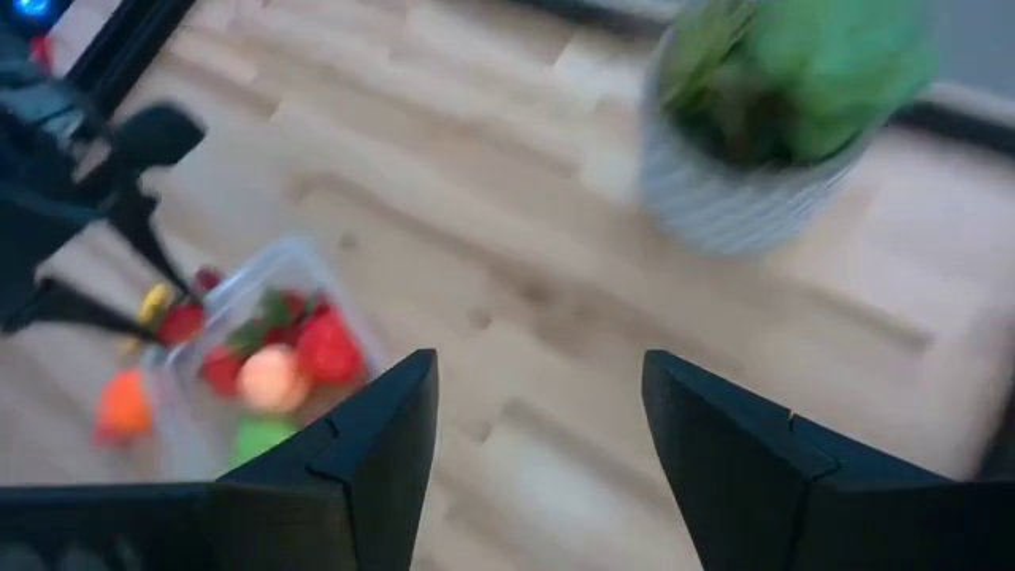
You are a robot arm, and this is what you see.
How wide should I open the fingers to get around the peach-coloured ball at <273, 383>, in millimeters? 44 millimeters
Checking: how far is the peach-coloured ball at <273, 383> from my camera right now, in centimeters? 38.9 centimeters
